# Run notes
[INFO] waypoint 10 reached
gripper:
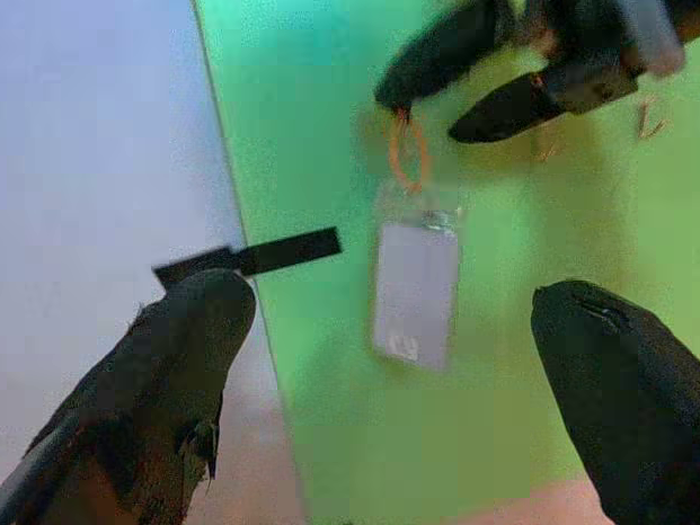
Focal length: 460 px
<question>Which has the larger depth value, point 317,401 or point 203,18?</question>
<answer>point 317,401</answer>
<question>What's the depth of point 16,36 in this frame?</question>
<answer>204 millimetres</answer>
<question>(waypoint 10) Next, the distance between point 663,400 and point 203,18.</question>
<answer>238 millimetres</answer>
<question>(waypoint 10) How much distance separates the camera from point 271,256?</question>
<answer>264 millimetres</answer>
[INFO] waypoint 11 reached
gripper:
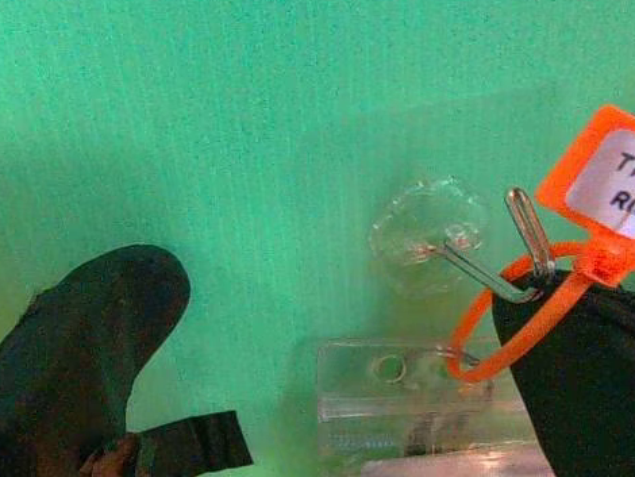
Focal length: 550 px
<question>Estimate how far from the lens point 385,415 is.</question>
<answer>136 millimetres</answer>
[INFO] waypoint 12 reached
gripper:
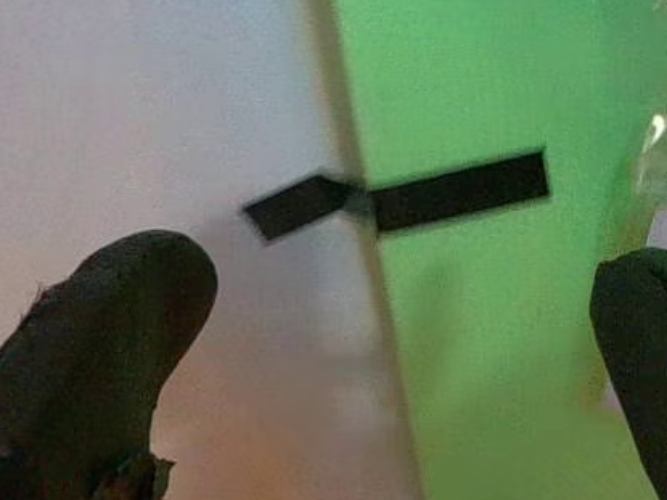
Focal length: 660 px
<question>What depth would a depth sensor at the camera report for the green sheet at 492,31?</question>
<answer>190 millimetres</answer>
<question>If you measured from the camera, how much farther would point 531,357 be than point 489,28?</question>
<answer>59 millimetres</answer>
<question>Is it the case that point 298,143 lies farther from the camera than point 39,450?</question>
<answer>yes</answer>
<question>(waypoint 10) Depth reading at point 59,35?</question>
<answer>208 millimetres</answer>
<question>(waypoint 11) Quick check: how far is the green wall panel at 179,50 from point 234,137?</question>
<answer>18 millimetres</answer>
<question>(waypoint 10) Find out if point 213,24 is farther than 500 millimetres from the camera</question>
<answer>no</answer>
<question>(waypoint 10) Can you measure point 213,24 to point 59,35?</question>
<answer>69 millimetres</answer>
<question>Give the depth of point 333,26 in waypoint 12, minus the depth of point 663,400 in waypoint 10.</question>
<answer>129 millimetres</answer>
